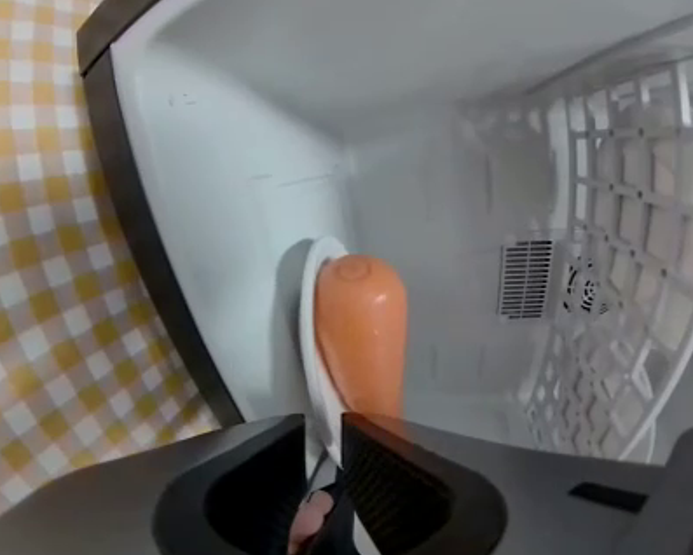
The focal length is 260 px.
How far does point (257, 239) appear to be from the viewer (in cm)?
10.3

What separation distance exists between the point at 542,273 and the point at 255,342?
247 millimetres

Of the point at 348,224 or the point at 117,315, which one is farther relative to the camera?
the point at 348,224

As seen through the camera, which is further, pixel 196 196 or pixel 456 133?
pixel 456 133

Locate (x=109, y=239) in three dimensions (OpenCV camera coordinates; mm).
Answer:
(-88, -15, 77)

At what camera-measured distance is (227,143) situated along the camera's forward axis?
0.083 metres

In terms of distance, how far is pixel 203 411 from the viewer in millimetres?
112

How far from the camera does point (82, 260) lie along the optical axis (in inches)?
2.64

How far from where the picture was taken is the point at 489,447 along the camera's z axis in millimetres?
66

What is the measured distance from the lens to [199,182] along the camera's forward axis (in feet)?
0.242

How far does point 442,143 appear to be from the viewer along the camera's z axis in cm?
19.1

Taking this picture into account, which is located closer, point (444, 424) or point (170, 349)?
point (170, 349)

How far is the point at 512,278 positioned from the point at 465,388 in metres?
0.143

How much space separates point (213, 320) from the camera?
82 mm

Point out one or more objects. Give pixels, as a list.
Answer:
- plate (313, 337)
- wire shelf (646, 241)

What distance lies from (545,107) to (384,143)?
13.3cm

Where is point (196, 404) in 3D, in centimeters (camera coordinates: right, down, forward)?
(-7.3, 6.2, 10.9)

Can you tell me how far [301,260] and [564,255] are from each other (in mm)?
229
